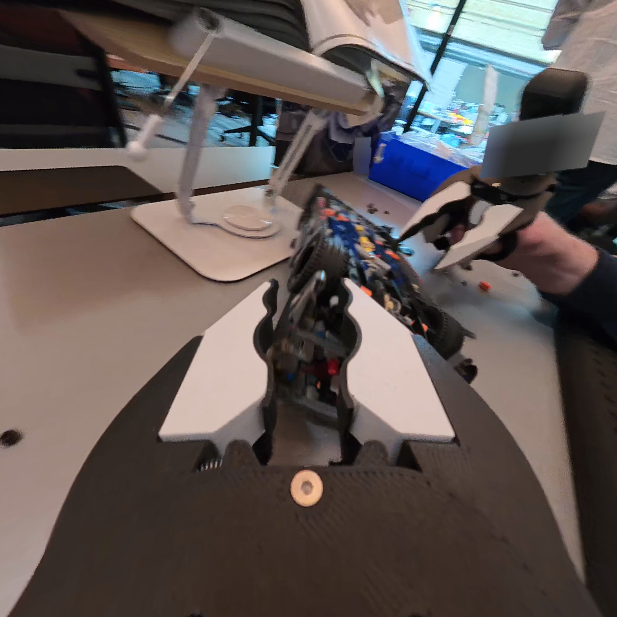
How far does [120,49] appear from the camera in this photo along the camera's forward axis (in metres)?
0.140

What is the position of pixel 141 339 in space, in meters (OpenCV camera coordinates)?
(-0.124, 0.023, 0.192)

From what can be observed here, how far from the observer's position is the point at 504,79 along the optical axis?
13.925 ft

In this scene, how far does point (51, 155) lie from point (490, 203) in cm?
55.7

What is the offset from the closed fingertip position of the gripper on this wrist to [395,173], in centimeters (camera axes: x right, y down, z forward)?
(21.8, -32.2, 49.7)

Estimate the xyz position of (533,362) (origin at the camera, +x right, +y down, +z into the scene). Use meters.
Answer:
(0.263, 0.063, 0.303)

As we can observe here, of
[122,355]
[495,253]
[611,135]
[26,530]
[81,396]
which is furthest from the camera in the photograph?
[611,135]

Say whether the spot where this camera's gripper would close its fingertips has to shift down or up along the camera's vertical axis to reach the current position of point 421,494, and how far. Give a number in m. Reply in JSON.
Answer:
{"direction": "down", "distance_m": 0.050}

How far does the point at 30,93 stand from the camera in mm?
776

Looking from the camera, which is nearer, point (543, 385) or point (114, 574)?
point (114, 574)

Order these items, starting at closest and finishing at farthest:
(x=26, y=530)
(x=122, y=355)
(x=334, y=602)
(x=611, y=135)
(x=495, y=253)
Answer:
1. (x=334, y=602)
2. (x=26, y=530)
3. (x=122, y=355)
4. (x=495, y=253)
5. (x=611, y=135)

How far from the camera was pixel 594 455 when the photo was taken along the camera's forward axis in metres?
0.209

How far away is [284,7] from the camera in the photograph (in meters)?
0.173

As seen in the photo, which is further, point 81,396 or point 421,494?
point 81,396

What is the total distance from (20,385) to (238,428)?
0.574 feet

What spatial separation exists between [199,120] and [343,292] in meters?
0.210

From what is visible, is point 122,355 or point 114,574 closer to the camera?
point 114,574

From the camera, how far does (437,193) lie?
301mm

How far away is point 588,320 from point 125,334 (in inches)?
21.84

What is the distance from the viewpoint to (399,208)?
0.577 metres

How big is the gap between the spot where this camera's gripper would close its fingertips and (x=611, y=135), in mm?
1172

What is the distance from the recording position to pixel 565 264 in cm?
31.8

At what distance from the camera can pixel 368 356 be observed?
8.4 centimetres

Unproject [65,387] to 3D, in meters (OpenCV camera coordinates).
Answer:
(-0.148, 0.048, 0.157)

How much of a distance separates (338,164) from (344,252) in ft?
1.861

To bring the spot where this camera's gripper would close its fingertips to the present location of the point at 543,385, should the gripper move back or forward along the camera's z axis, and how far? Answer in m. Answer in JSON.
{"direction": "forward", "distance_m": 0.125}

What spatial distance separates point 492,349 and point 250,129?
2606mm
